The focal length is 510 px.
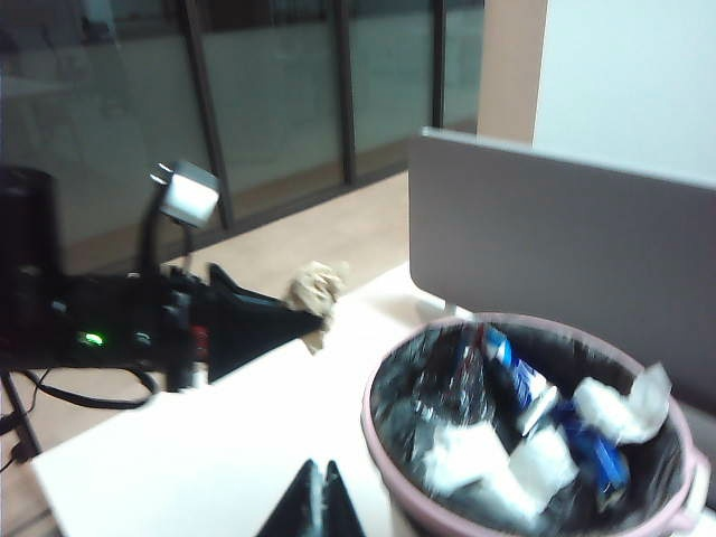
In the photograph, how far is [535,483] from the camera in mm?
379

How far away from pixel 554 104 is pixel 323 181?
206.9 centimetres

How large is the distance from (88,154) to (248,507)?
8.252 feet

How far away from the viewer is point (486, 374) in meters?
0.448

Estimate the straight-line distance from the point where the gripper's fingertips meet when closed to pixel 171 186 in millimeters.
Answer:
219

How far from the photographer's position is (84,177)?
2.644 meters

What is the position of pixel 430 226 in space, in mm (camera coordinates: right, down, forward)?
(123, -76, 950)

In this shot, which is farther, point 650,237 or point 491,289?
point 491,289

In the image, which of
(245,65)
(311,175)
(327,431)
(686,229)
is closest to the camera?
(686,229)

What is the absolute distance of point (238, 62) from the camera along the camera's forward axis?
2.989m

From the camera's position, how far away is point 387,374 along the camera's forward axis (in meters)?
0.450

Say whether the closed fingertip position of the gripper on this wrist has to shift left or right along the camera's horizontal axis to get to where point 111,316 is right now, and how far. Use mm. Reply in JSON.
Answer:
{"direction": "left", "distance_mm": 136}

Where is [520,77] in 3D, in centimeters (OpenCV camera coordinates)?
(62.3, -75.4, 203.7)

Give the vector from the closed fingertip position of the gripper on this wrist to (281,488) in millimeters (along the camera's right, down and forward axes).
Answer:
(-99, 251, 569)

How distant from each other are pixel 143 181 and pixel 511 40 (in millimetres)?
2041

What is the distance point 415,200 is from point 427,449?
0.619 metres

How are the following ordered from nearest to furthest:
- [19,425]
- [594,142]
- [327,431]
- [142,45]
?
1. [327,431]
2. [19,425]
3. [594,142]
4. [142,45]

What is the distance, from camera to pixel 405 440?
1.287ft

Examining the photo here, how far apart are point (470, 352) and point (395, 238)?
8.781ft

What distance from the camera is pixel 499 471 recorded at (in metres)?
0.386

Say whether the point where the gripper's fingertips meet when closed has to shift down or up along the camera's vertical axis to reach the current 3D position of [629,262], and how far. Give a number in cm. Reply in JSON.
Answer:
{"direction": "up", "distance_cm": 4.3}

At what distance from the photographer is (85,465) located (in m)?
0.712

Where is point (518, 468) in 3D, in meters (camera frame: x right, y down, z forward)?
(0.118, 0.154, 0.390)

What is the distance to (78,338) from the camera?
0.291 metres

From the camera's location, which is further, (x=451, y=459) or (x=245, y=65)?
(x=245, y=65)

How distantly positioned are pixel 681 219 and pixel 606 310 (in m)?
0.173

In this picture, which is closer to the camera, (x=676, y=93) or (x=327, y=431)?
(x=327, y=431)
